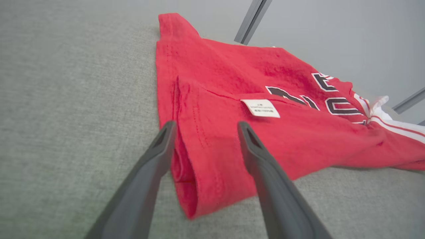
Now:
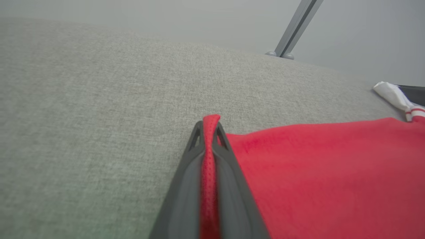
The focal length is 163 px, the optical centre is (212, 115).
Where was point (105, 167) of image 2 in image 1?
[69, 47]
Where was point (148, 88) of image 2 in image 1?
[105, 23]
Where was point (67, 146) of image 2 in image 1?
[45, 36]
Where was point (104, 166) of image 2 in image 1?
[68, 47]
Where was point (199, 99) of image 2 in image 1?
[141, 34]
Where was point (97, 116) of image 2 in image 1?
[67, 28]
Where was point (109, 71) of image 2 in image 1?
[78, 11]
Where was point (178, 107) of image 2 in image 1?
[124, 35]
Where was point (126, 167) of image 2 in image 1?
[82, 50]
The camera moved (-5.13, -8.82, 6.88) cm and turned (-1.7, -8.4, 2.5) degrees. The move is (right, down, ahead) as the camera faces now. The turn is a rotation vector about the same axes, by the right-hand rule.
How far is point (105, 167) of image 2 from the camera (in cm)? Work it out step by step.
Same point in image 1: (69, 47)
Lens distortion: too large to triangulate
Estimated depth ≈ 8.7 cm
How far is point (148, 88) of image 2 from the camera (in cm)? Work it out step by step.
Same point in image 1: (105, 23)
Lens distortion: small
Corrected for the turn = (105, 23) rotated by (1.7, 8.4, -2.5) degrees = (131, 28)
Disparity in y = 28 − 88 = -60 px
Pixels from centre = 28 − 115 = -87 px
Depth = (focal length × move down − pixels from centre × move ahead) / disparity = (163 × (-8.82) − (-87) × 6.88) / (-60) = (-1437.66 − (-598.56)) / (-60) = -839.1 / (-60) = 14.0 cm
